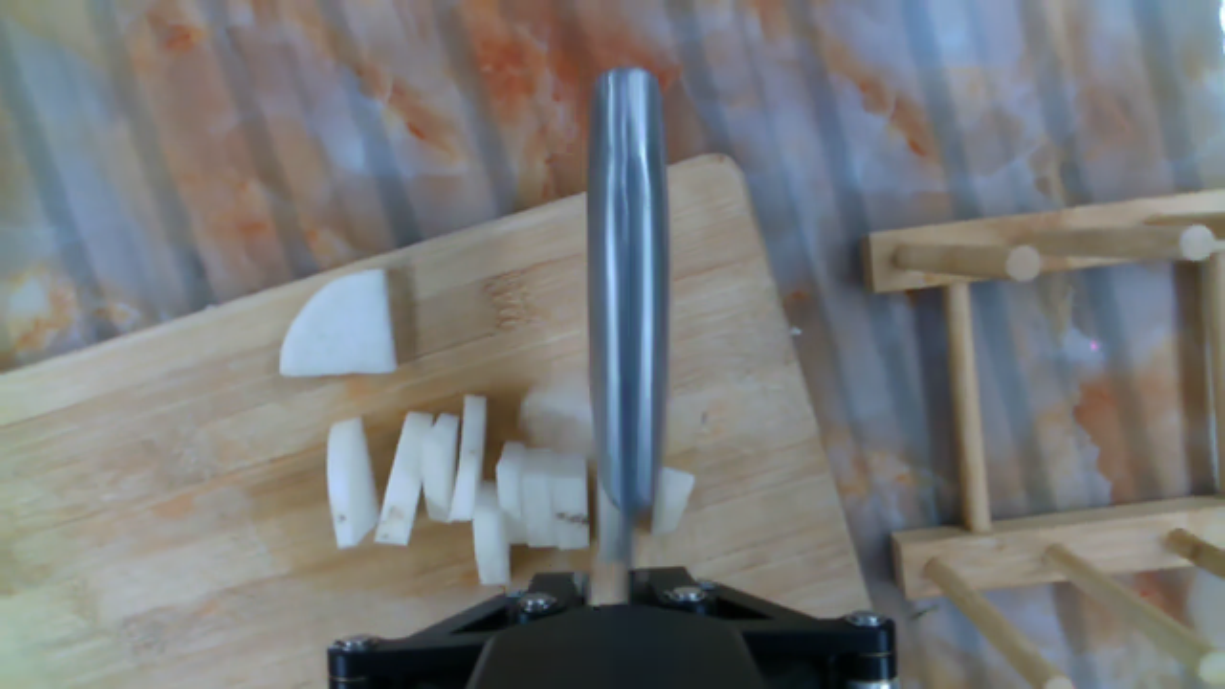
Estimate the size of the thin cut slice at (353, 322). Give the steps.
Actual size ≈ 3.4 cm
Opposite edges: (291, 326), (390, 320)
Apparent size = √((390 − 291)² + (326 − 320)²) = 99 px
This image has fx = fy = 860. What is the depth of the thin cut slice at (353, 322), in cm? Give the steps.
Distance from the camera = focal length × actual size ÷ apparent size = 860 × 3.4 ÷ 99 = 29.5 cm
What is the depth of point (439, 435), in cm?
29.1
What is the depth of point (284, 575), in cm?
31.7
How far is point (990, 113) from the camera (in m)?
0.315
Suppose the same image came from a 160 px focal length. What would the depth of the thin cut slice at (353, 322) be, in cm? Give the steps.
Distance from the camera = focal length × actual size ÷ apparent size = 160 × 3.4 ÷ 99 = 5.5 cm
